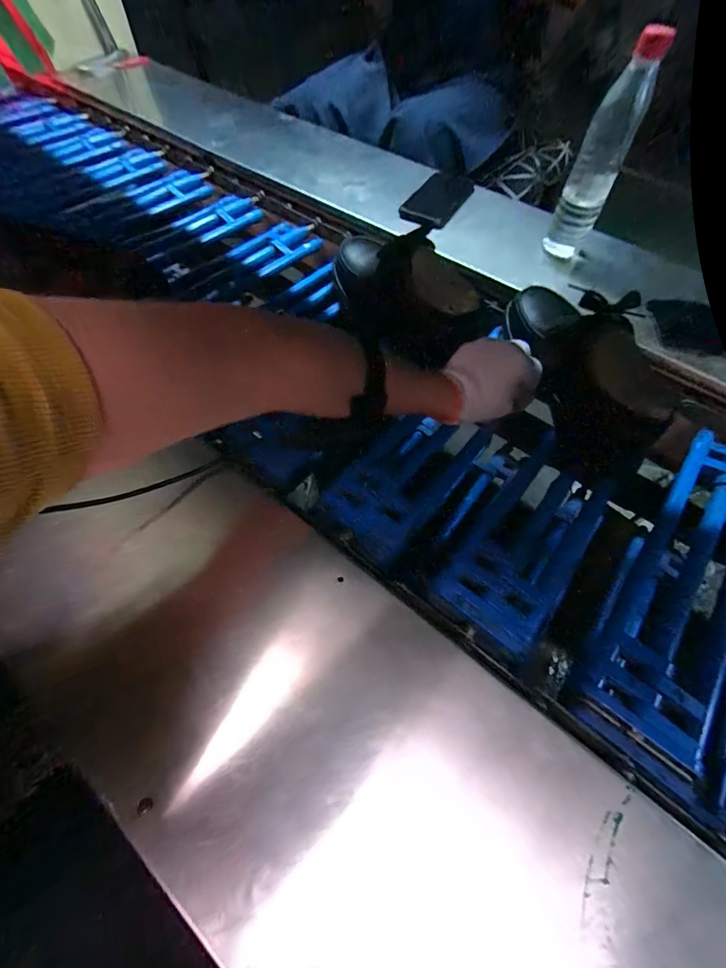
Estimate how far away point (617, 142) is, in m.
0.477
